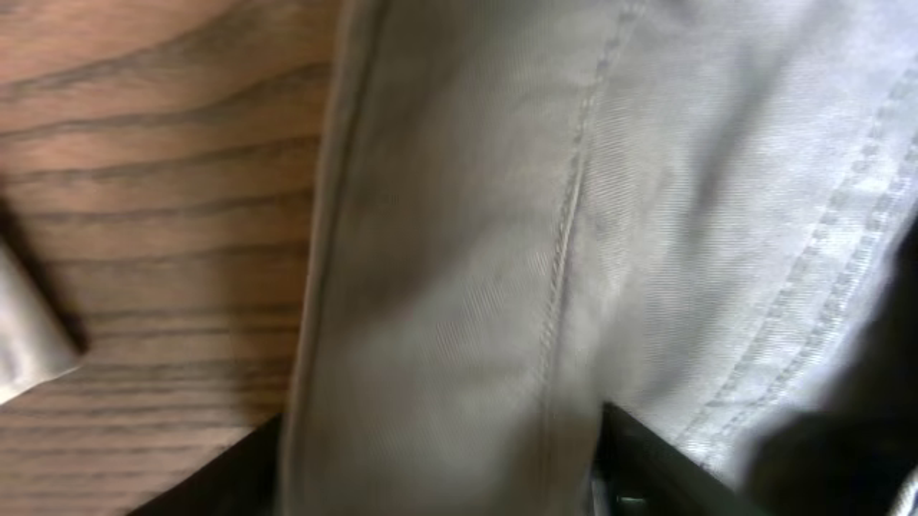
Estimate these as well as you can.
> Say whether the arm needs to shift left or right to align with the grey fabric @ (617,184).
right
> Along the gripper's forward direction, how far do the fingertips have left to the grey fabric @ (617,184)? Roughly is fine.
1 centimeter
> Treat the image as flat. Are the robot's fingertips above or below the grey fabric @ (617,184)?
below
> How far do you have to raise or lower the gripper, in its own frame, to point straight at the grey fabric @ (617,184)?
4.7 cm up
